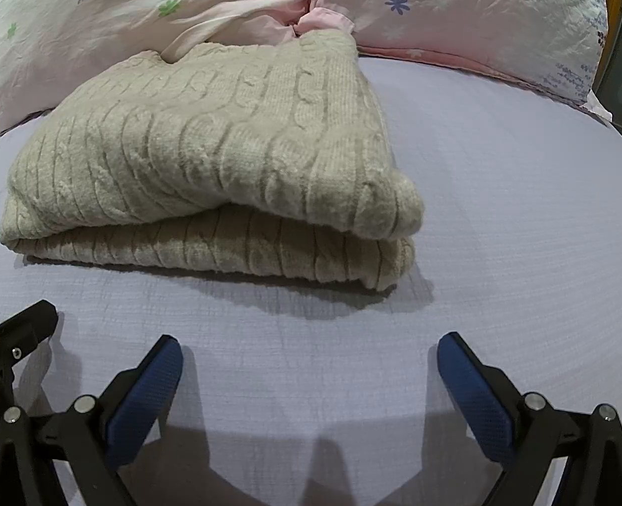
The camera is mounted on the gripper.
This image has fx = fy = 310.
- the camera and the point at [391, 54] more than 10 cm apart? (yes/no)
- Yes.
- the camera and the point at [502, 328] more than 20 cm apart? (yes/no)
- No.
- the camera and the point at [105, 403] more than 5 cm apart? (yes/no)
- Yes.
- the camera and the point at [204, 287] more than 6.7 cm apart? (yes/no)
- Yes.
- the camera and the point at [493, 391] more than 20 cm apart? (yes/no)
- No.
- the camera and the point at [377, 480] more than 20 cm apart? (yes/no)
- No.
